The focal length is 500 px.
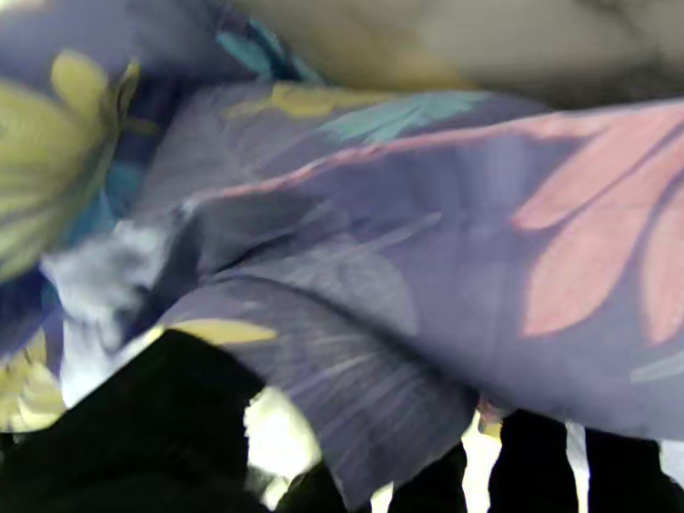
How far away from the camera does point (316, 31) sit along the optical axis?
6.64 inches

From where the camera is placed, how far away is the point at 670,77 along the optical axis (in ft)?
0.373

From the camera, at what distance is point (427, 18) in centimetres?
13.7

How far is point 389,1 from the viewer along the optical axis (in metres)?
0.138

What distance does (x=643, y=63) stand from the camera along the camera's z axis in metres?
0.114

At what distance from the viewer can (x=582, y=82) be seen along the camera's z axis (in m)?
0.131

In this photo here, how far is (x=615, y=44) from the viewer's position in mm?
112
